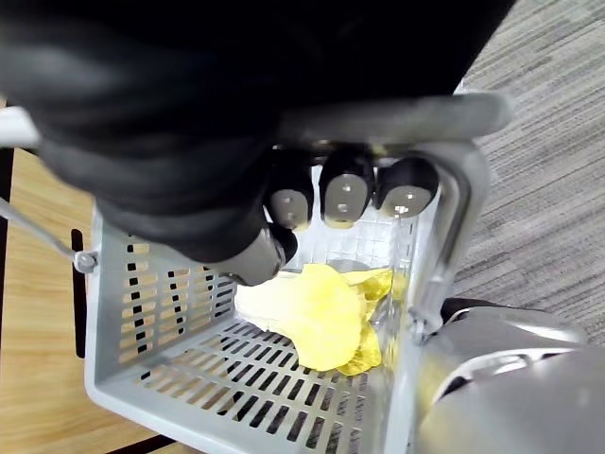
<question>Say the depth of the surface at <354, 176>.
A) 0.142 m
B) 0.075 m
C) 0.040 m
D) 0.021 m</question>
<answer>B</answer>
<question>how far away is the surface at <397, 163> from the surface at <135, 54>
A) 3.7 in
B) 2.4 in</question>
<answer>B</answer>
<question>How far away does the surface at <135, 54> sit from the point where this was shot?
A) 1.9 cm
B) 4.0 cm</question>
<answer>B</answer>
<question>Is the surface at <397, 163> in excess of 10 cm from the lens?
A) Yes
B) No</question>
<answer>B</answer>
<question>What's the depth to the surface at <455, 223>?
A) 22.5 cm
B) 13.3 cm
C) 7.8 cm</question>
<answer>C</answer>
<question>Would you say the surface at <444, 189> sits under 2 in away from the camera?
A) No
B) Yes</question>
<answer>A</answer>
